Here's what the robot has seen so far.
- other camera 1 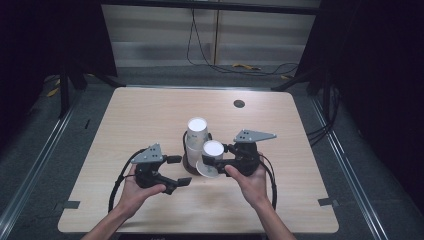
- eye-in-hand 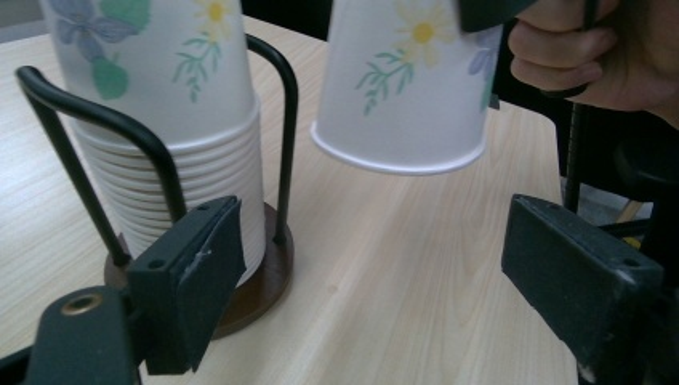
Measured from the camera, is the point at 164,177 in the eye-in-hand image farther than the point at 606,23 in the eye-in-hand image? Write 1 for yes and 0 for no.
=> 0
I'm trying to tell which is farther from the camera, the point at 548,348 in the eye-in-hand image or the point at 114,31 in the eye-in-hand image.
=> the point at 548,348 in the eye-in-hand image
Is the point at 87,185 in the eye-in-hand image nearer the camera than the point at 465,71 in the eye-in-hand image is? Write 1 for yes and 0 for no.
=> 0
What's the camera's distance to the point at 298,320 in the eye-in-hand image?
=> approx. 201 mm
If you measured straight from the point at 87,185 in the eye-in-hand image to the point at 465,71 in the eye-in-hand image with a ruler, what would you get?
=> approx. 167 mm
